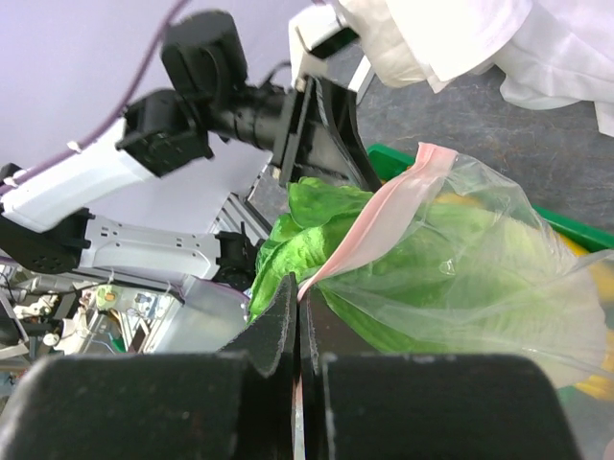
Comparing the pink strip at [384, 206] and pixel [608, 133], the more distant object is pixel [608, 133].
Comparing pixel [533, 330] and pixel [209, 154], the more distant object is pixel [209, 154].
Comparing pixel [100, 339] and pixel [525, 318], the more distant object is pixel [100, 339].
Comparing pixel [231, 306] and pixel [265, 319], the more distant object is pixel [231, 306].
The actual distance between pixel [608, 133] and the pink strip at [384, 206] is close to 400 millimeters.
